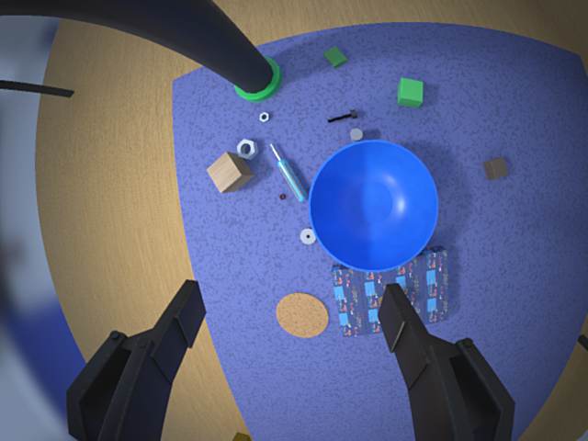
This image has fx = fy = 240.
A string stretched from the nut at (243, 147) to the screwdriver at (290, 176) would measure 4.3 inches.
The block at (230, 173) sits 14.9 inches from the camera.
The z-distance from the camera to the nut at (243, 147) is 16.1 inches.
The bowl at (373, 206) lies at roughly 14.6 inches from the camera.
